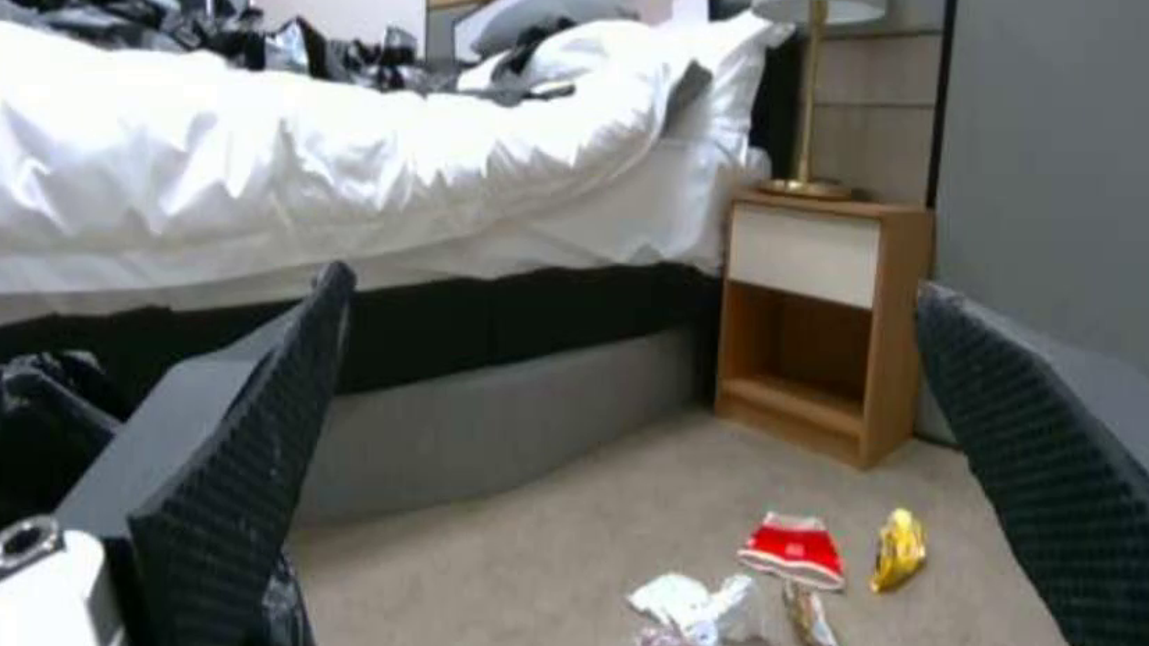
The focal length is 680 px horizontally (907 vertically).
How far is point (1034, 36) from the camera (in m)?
1.405
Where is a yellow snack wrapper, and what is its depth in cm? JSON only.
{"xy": [902, 550], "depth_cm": 111.0}
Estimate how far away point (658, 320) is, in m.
1.545
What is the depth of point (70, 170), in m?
0.716
